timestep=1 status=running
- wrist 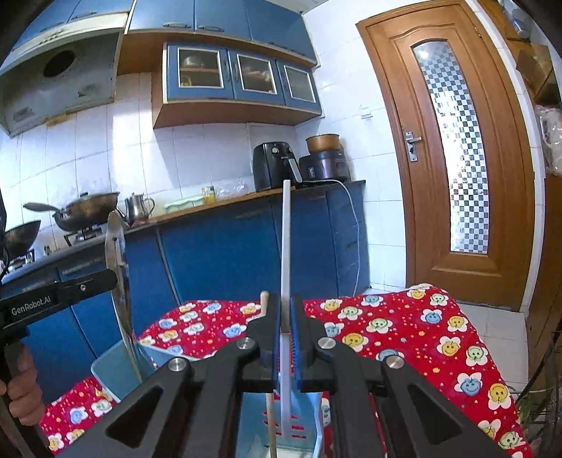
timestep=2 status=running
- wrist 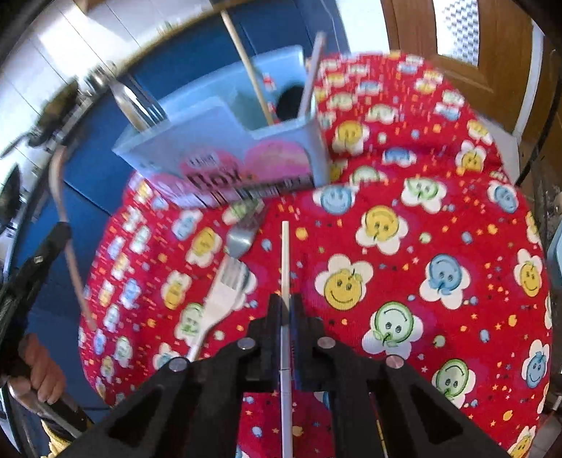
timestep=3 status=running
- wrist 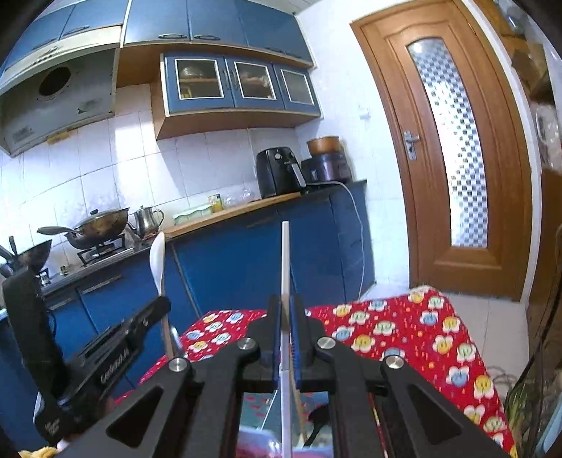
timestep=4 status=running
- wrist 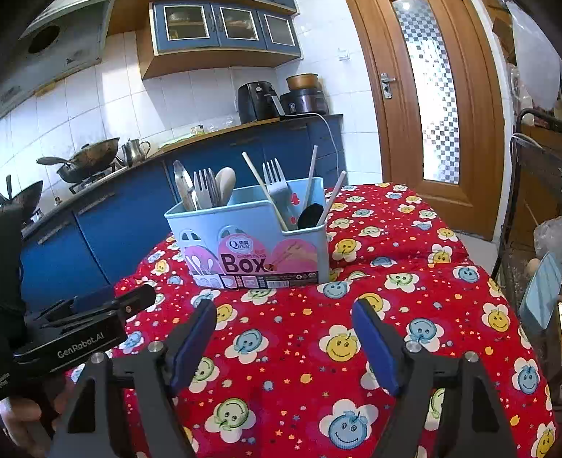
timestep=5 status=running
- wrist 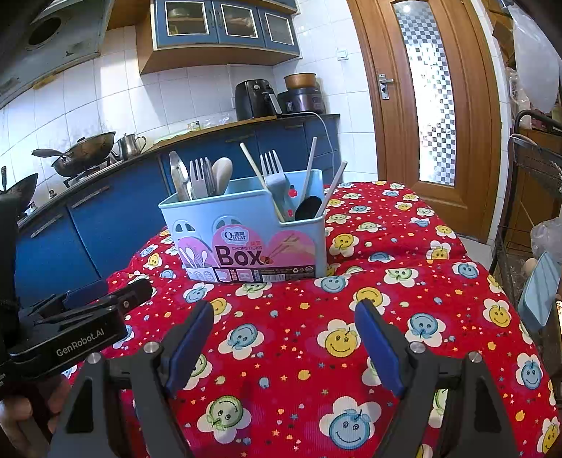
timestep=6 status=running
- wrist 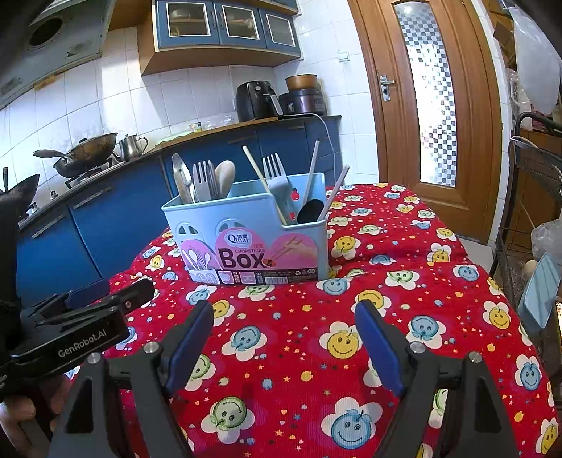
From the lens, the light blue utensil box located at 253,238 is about 229 mm away.
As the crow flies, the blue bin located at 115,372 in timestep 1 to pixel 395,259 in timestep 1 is 1525 mm.
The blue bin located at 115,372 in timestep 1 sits 132 mm from the camera.
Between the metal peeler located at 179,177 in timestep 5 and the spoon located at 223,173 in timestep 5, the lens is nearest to the spoon.
